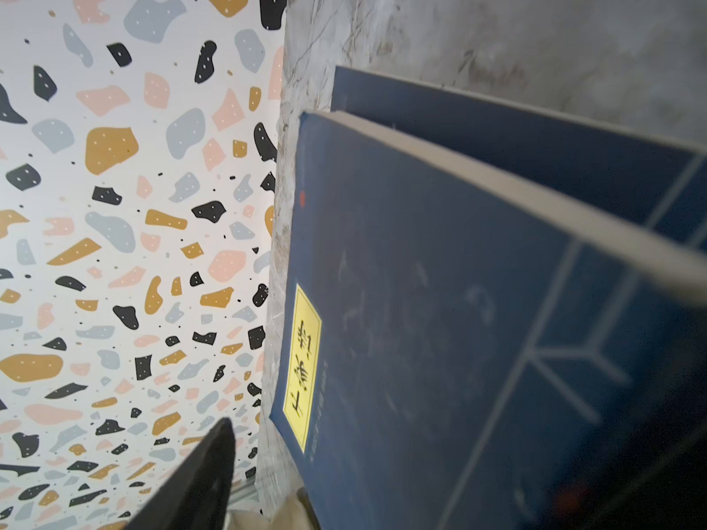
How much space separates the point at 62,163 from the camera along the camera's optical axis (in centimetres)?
30.1

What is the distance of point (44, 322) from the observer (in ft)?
1.21

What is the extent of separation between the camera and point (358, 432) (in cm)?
11.9

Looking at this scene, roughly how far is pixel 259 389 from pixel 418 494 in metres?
0.65

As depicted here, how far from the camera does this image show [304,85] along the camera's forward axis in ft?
0.94

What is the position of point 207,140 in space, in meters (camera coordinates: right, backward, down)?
(-0.184, -0.362, -0.147)

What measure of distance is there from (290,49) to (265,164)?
146mm

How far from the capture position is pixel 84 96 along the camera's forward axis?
0.28 meters

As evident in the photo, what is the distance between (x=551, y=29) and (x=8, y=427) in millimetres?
736

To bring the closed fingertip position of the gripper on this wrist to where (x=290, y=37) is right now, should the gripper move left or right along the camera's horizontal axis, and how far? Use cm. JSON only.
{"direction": "left", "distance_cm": 6.1}

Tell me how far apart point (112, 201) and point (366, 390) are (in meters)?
0.40

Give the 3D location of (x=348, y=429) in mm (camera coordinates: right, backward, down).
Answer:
(-3, -123, 63)

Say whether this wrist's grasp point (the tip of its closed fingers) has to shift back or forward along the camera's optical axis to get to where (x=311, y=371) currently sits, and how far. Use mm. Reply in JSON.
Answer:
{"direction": "forward", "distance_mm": 53}

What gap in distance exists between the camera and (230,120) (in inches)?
14.35

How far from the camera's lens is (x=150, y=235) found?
38.4 cm

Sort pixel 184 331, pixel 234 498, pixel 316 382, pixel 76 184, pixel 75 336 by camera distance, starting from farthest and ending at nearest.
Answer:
1. pixel 234 498
2. pixel 184 331
3. pixel 75 336
4. pixel 76 184
5. pixel 316 382

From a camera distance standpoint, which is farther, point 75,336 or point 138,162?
point 75,336

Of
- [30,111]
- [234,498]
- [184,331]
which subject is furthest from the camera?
[234,498]

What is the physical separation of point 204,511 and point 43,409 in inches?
23.07

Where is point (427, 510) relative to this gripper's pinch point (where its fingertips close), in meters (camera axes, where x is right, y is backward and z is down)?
(0.028, 0.004, 0.019)

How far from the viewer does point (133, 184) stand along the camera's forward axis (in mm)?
345

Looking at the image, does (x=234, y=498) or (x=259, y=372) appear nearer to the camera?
(x=259, y=372)

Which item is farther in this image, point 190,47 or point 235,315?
point 235,315

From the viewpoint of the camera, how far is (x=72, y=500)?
0.54 m

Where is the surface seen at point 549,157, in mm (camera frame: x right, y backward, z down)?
(40, -64, -20)

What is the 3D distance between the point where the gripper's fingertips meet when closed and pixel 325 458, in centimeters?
6.7

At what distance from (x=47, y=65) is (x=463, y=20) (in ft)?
1.21
